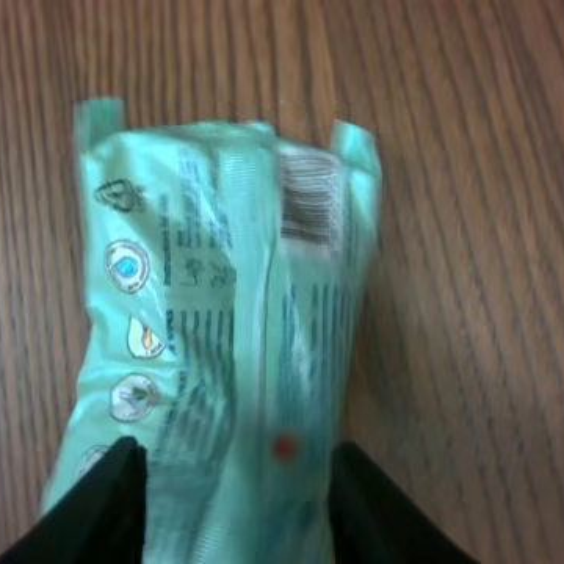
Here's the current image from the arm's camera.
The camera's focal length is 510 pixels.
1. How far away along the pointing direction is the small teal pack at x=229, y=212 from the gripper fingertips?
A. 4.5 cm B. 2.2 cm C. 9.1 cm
A.
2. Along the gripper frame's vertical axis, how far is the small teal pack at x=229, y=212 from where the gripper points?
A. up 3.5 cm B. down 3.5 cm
A.
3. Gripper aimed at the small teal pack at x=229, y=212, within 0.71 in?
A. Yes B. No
B.
